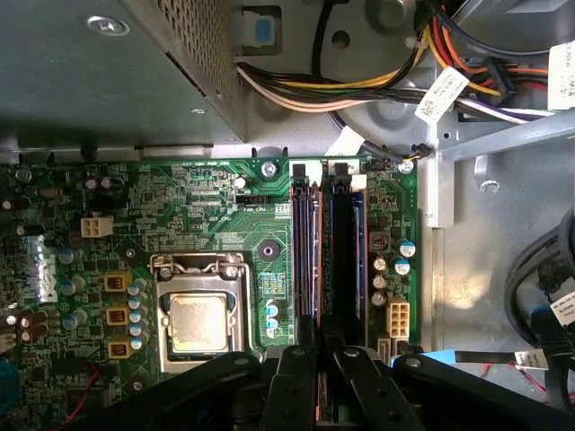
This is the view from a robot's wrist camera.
From the camera's view, the space between the white connector at pixel (x=96, y=226) and the square silver processor at pixel (x=199, y=328) lies on which side of the square silver processor at pixel (x=199, y=328), left or right?
Answer: Left
If the white connector at pixel (x=96, y=226) shifted slightly right in the frame, would the horizontal distance between the white connector at pixel (x=96, y=226) and the CPU socket at pixel (x=202, y=289) shrink?
Answer: Yes
